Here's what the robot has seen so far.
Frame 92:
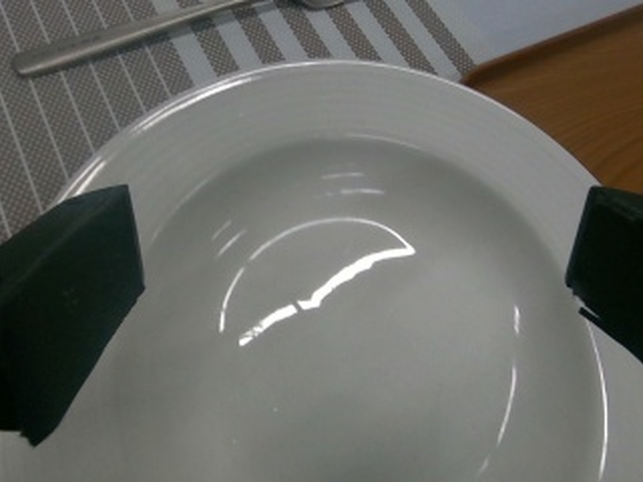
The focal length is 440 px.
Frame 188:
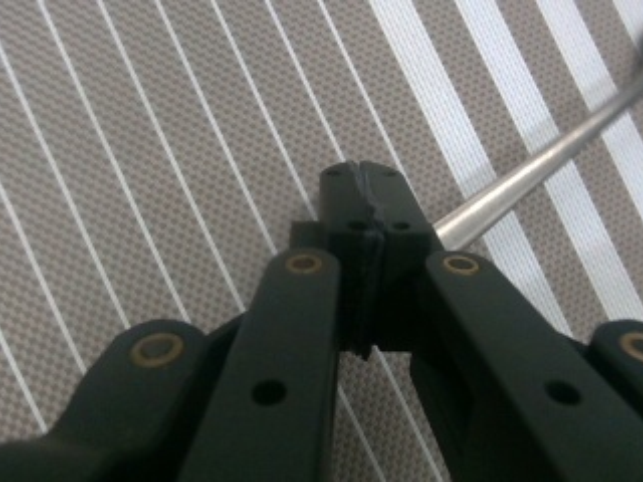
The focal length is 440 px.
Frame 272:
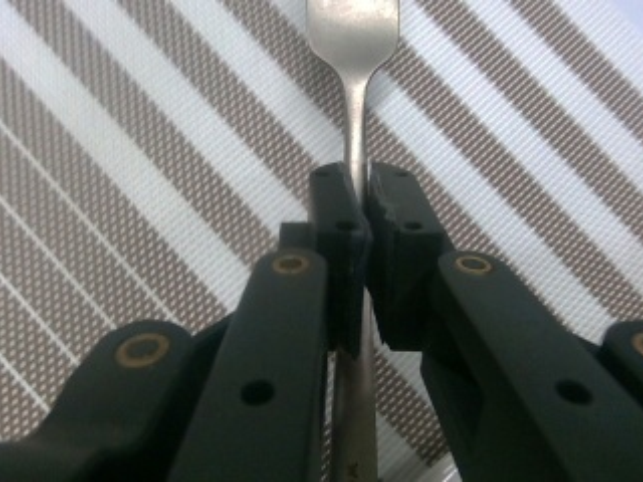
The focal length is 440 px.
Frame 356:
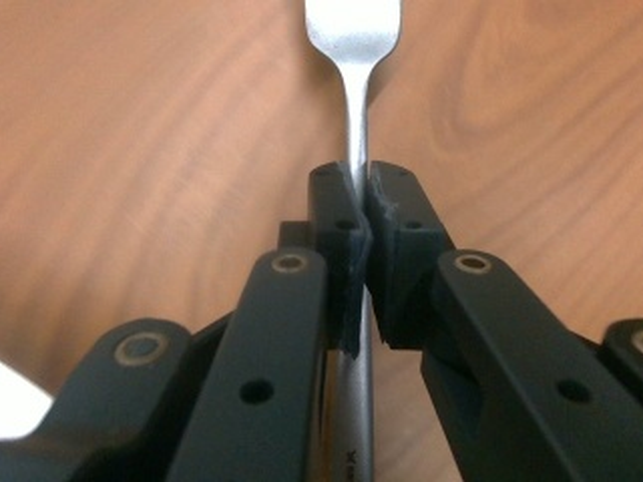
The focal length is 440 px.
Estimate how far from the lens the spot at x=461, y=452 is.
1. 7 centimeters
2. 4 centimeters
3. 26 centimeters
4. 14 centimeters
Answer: 1
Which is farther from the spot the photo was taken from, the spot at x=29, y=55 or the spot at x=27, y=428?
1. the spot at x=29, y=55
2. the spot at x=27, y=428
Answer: 1
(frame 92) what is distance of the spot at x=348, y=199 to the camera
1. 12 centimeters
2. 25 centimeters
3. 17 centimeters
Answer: 3
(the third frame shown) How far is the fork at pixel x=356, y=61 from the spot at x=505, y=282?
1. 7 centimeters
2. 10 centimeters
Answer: 1
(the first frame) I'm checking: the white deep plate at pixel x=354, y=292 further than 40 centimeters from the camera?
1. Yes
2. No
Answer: 2
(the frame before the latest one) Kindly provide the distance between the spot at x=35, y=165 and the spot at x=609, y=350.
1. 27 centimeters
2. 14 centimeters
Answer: 2
